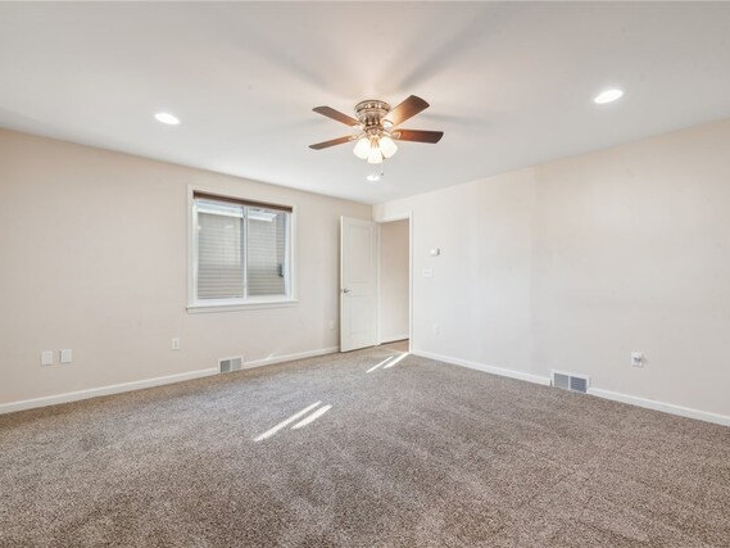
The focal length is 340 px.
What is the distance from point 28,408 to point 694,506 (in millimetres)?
4861

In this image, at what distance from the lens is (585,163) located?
340 cm

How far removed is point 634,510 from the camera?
5.52ft

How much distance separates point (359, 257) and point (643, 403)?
3878mm

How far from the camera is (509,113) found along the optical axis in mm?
2551

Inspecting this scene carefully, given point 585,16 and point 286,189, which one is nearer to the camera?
point 585,16

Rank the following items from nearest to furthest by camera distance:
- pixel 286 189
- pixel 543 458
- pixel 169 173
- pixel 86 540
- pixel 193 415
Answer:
pixel 86 540, pixel 543 458, pixel 193 415, pixel 169 173, pixel 286 189

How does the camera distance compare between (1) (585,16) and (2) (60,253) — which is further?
(2) (60,253)

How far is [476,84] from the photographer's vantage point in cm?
217

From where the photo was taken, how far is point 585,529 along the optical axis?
61.5 inches

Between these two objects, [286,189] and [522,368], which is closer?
[522,368]

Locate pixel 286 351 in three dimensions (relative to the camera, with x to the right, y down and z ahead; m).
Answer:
(-1.08, 1.07, 4.75)

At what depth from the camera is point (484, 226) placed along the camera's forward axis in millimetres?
4254

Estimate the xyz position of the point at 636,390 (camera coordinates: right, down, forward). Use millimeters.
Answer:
(2523, 1079, 3073)

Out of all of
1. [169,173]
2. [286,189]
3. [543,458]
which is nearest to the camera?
[543,458]

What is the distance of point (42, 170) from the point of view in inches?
124

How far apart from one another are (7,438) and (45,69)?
254 cm

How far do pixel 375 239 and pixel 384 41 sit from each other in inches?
156

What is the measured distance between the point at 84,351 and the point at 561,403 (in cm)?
456

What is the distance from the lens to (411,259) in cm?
520

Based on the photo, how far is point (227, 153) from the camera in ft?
11.4

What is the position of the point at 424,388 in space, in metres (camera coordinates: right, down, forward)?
(0.64, 1.21, 3.59)

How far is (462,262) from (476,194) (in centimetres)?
90
